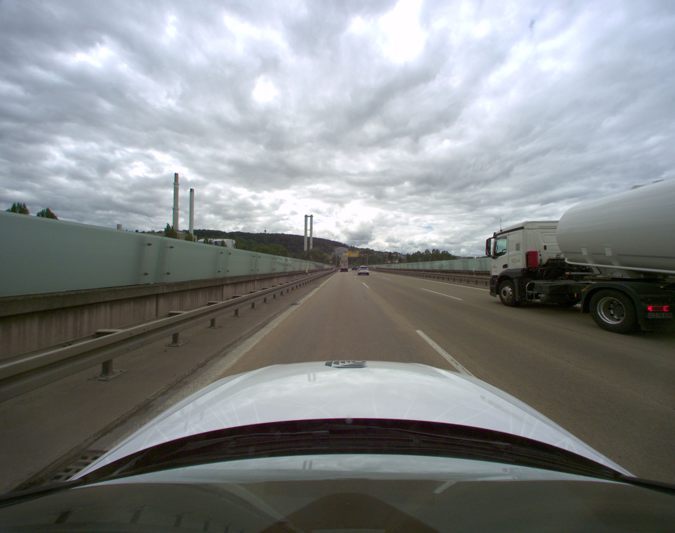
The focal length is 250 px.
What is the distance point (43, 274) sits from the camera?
3417 millimetres

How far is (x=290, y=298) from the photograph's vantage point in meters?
11.7

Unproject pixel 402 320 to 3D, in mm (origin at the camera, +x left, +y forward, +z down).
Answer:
(-1715, 7133, 1542)

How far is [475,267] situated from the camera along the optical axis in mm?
21391

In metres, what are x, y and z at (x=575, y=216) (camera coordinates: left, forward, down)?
(-6.46, 6.98, -1.33)

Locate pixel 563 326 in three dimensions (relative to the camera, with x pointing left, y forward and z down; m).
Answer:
(-5.43, 6.20, 1.49)

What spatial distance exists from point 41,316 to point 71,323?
42 cm

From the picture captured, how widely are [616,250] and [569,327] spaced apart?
2077mm

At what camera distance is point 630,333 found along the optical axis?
17.5 feet

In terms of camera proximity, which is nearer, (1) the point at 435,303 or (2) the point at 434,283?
(1) the point at 435,303

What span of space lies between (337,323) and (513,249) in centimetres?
704

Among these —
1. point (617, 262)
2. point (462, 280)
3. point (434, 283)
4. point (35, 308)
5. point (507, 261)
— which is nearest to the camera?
point (35, 308)

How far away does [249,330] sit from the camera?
19.9 ft

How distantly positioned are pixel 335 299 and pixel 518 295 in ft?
23.5

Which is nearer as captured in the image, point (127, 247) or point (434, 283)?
point (127, 247)

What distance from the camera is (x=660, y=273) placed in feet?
18.2

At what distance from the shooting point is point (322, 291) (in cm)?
1564

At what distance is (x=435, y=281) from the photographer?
79.8ft

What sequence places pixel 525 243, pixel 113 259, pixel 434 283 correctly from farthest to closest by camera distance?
pixel 434 283 → pixel 525 243 → pixel 113 259

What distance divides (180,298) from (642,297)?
401 inches

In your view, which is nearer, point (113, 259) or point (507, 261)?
point (113, 259)

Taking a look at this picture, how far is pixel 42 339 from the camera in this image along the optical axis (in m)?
3.41

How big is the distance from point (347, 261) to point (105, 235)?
72501 millimetres
